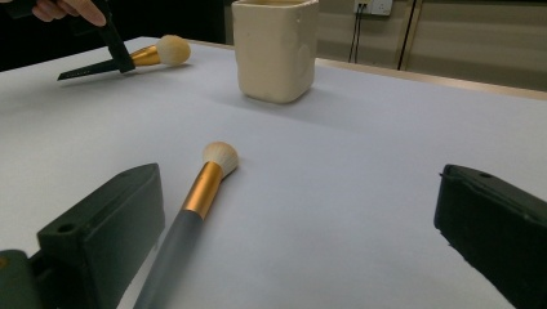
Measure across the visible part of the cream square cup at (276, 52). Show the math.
True size: about 9.6 cm
Edges: (235, 52), (315, 52)
Size in pixels = 315 - 235 = 80 px
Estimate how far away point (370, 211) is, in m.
0.197
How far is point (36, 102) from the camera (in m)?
0.366
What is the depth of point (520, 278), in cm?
6.8
